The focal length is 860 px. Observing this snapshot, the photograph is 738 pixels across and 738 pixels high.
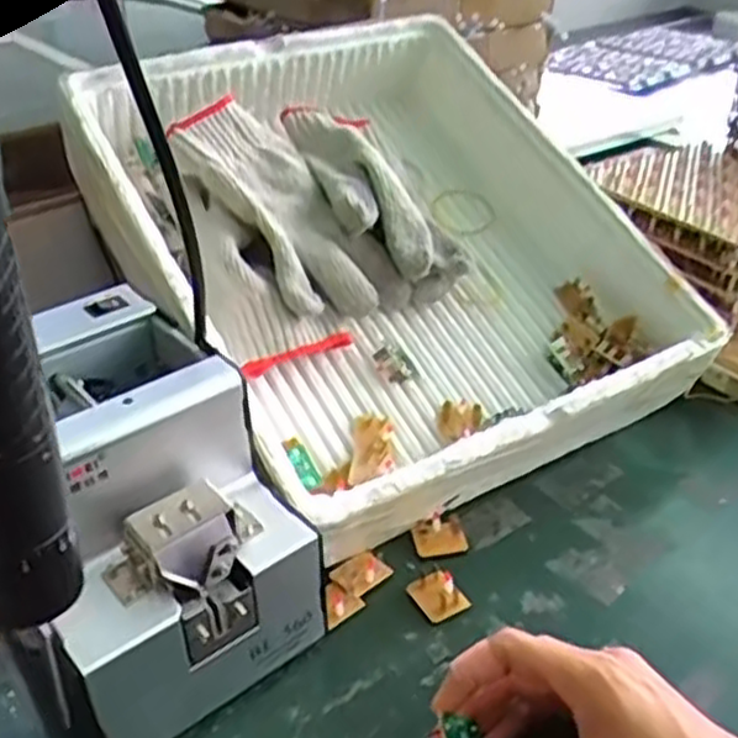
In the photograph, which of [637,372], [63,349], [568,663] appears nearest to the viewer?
[568,663]

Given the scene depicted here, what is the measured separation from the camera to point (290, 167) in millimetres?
606

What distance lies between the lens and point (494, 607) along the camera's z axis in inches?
18.68

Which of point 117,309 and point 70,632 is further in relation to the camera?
point 117,309

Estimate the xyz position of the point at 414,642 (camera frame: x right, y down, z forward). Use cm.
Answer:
(2.4, 14.5, 45.7)

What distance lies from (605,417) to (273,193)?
10.60 inches

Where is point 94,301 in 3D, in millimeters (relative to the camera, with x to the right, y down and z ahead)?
(-149, -36, 468)

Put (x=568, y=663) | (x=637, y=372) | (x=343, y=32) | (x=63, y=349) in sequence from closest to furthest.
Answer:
1. (x=568, y=663)
2. (x=63, y=349)
3. (x=637, y=372)
4. (x=343, y=32)

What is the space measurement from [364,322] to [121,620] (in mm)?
282

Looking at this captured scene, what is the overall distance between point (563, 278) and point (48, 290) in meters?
0.410

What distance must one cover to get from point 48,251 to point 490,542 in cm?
41.9

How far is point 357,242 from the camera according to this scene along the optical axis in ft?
1.934

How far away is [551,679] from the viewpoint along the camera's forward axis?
14.32 inches

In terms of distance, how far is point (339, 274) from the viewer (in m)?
0.569

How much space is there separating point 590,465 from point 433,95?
1.088 feet

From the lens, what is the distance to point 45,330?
0.459 meters

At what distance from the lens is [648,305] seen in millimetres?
613

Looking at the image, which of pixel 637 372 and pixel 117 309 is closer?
pixel 117 309

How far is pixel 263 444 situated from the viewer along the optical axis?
45.4cm

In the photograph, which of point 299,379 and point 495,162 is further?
point 495,162

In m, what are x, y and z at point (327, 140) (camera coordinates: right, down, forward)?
(-0.030, -0.167, 0.628)

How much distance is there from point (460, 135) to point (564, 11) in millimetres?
1721

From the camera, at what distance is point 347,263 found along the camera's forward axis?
0.573 m
